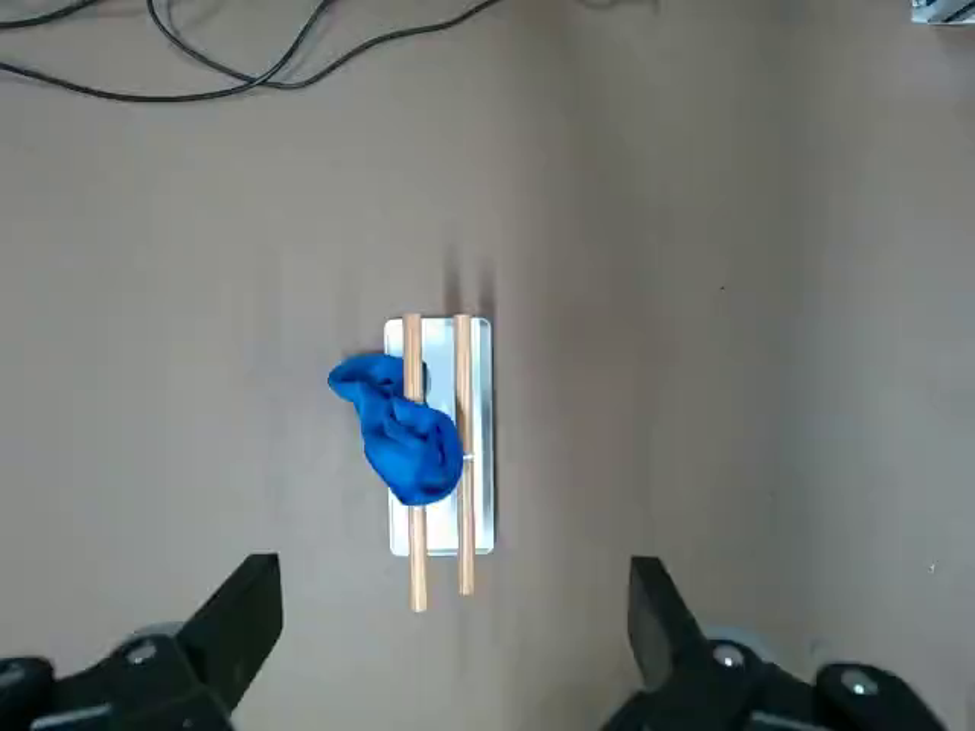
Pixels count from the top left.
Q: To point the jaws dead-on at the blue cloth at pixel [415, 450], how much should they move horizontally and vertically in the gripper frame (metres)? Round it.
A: left by 0.05 m / down by 0.04 m
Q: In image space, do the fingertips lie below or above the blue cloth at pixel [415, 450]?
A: below
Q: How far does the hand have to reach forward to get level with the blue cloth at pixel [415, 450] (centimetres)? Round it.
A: about 29 cm
